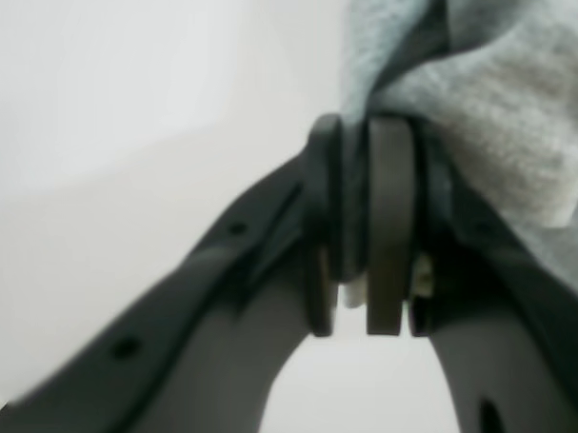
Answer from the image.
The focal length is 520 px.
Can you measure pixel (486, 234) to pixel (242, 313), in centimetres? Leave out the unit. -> 4.0
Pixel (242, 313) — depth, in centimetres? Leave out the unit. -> 8.0
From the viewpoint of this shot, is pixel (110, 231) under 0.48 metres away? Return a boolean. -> True
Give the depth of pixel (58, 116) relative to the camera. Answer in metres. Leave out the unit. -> 0.191
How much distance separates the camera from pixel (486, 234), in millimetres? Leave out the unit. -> 80
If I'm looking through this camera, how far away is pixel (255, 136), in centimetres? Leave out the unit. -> 15.9
